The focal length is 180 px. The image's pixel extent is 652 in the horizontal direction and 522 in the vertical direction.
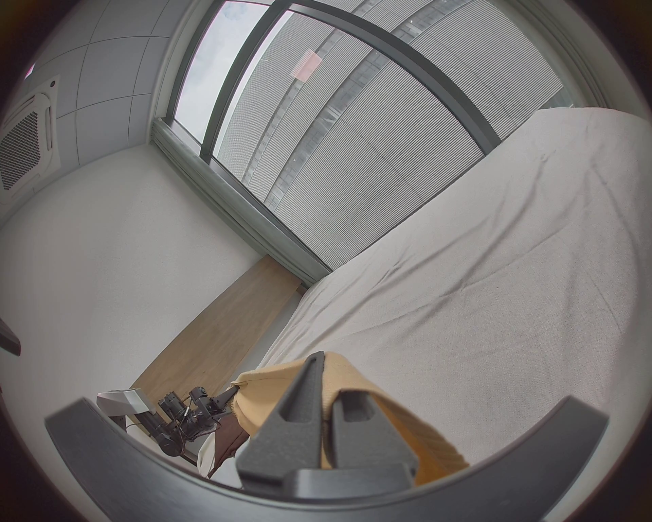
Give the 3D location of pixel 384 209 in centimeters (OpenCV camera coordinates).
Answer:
(37.3, -32.8, 105.4)

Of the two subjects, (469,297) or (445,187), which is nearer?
(469,297)

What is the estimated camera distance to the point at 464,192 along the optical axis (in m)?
0.536

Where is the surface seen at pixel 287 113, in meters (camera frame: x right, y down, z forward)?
(-0.250, -0.982, 0.939)

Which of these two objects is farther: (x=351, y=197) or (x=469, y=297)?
(x=351, y=197)

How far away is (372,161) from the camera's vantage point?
0.938 metres

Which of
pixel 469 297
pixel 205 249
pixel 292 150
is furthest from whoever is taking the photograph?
pixel 205 249

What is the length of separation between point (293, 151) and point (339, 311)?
106.8cm

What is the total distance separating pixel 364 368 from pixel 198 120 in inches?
89.46

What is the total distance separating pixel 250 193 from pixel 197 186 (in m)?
0.530

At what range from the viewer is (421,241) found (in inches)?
22.41

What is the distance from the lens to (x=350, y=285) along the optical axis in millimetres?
825

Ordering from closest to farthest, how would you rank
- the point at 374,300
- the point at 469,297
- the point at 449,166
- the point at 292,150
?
the point at 469,297 < the point at 374,300 < the point at 449,166 < the point at 292,150

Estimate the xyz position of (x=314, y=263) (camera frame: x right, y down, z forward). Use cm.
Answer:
(-8.4, 1.8, 137.2)

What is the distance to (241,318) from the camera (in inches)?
41.97

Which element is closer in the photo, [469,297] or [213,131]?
[469,297]

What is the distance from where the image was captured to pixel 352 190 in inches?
42.18

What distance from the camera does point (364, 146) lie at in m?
0.905

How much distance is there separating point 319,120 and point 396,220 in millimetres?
797

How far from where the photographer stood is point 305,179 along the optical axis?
1.159m

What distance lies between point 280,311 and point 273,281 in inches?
9.90

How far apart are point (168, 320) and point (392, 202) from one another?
156.5 centimetres

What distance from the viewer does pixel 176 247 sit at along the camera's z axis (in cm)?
107.5
